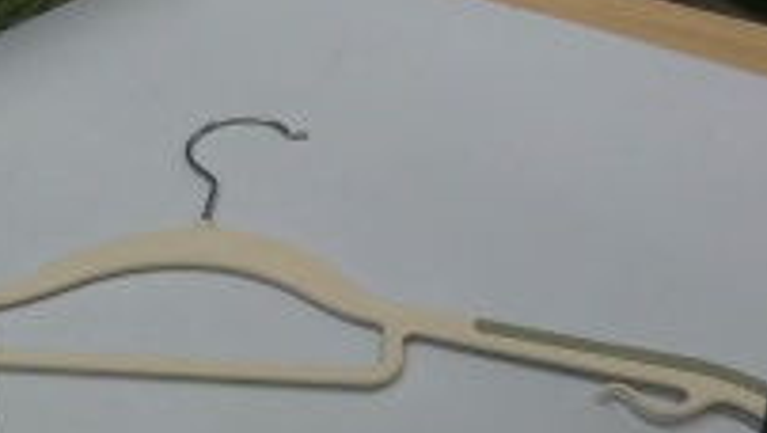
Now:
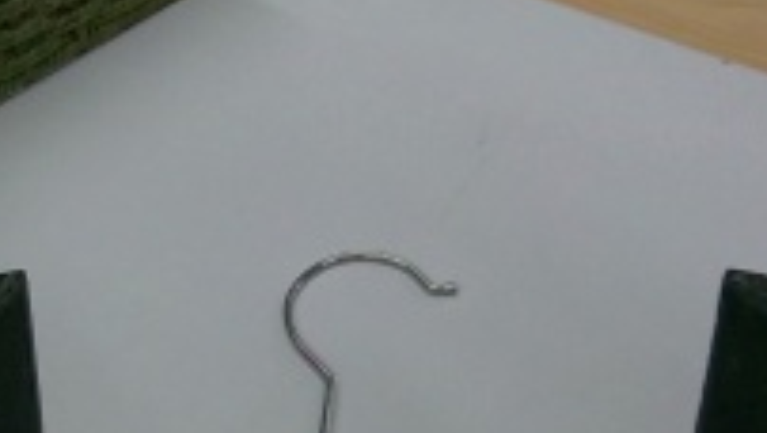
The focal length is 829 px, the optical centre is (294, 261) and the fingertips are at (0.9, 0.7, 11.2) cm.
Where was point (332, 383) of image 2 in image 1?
[216, 185]
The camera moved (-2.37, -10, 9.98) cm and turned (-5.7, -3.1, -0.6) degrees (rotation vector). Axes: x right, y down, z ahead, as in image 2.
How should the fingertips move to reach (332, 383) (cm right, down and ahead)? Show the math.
Match in image 1: (216, 185)
Lens distortion: small
With the camera's turn undone = (216, 185) rotated by (5.7, 3.1, 0.6) degrees = (262, 101)
Disparity in y = 101 - 383 = -282 px
Pixels from centre = 101 - 261 = -160 px
Depth = (focal length * move down - pixels from centre * move ahead) / disparity = (829 * (-10) - (-160) * 9.98) / (-282) = (-8290 - (-1596.8)) / (-282) = -6693.2 / (-282) = 23.7 cm
Right of the camera = (x - centre x) * depth / focal length = (332 - 294) * 23.7 / 829 = 1.1 cm
Down from the camera = (y - centre y) * depth / focal length = (383 - 261) * 23.7 / 829 = 3.5 cm
Offset = (right, down, depth) - fingertips = (1.1, 3.5, 23.7) - (0.9, 0.7, 11.2) = (0.2, 2.8, 12.5) cm
Between the fingers? no
